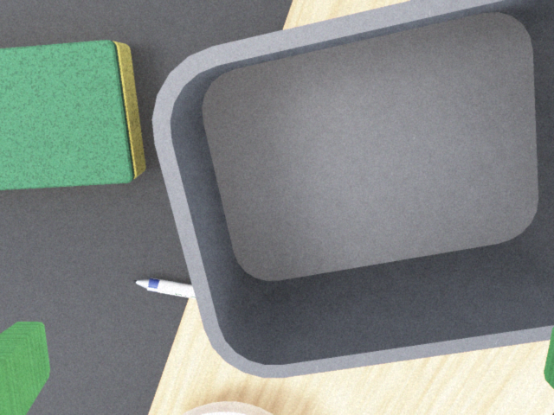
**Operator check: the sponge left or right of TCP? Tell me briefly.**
Confirmed: left.

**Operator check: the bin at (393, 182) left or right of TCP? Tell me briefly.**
Confirmed: right.

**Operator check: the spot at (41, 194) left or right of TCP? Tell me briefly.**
Confirmed: left.

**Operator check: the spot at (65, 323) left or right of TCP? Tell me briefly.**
Confirmed: left.

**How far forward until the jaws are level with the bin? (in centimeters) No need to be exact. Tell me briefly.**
Still 18 centimetres.

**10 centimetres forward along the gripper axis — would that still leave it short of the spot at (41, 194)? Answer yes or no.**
yes

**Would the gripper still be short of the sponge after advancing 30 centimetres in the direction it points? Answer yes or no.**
no

